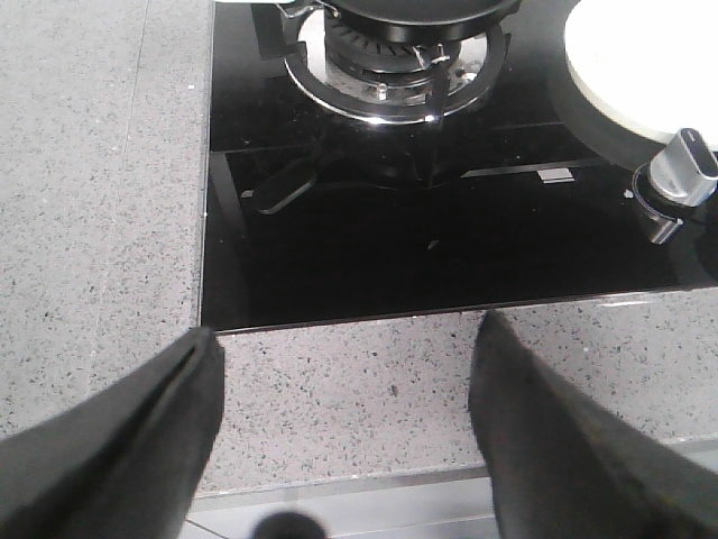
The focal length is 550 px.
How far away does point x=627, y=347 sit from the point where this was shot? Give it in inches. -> 12.6 in
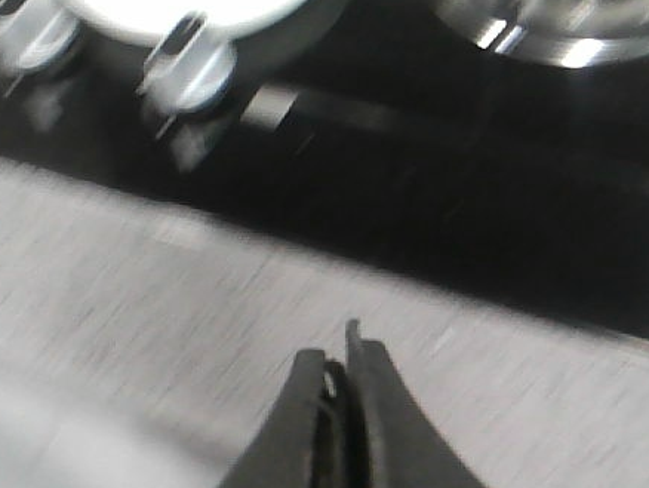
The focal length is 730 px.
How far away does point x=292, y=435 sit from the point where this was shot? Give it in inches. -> 3.4 in
